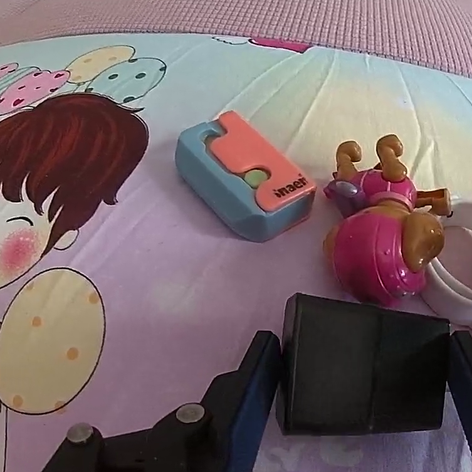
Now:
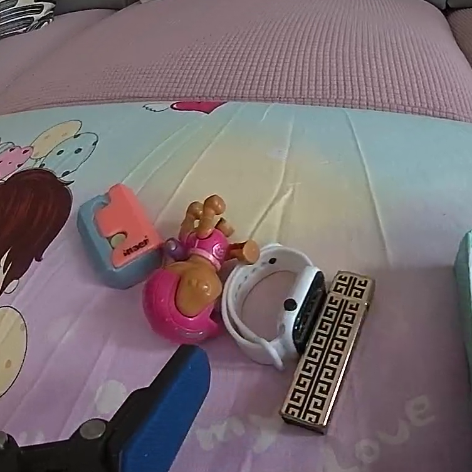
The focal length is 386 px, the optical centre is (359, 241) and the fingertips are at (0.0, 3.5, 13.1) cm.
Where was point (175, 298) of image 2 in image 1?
[402, 248]
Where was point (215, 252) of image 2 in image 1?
[409, 198]
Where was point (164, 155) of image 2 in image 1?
[267, 89]
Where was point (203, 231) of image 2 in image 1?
[392, 173]
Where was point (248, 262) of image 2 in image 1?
[443, 212]
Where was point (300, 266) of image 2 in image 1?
out of view
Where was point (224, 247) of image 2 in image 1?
[414, 194]
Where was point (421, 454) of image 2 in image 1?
out of view
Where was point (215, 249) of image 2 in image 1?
[408, 194]
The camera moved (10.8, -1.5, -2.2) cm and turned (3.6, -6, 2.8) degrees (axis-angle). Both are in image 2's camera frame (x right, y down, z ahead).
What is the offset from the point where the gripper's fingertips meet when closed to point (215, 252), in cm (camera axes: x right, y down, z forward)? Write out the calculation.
In image 1: (409, 198)
Lens distortion: small
Corrected for the turn = (409, 198) rotated by (-3.6, 6, -2.8) degrees = (449, 218)
Shift in x = 449 - 215 = 234 px
Pixels from centre = 449 - 359 = 90 px
Depth = (focal length · move right - pixels from centre · move ahead) / shift = (386 · 10.8 - 90 · (-2.2)) / 234 = (4168.8 - (-198)) / 234 = 4366.8 / 234 = 18.7 cm
Right of the camera ≈ -7.3 cm
Down from the camera ≈ 0.5 cm
From the fingertips = (right, down, depth) - fingertips = (-7.3, 0.5, 18.7) - (0.0, 3.5, 13.1) = (-7.3, -3.0, 5.6) cm
If I closed now, would that point be between the fingertips? no
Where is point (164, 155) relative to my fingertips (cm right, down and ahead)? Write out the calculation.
In image 1: (267, 89)
Lens distortion: too large to triangulate
Estimated depth ≈ 25.8 cm
Right of the camera ≈ -14.6 cm
Down from the camera ≈ -6.5 cm
From the fingertips = (right, down, depth) - fingertips = (-14.6, -6.5, 25.8) - (0.0, 3.5, 13.1) = (-14.6, -10.0, 12.7) cm
If I closed now, would that point be between the fingertips? no
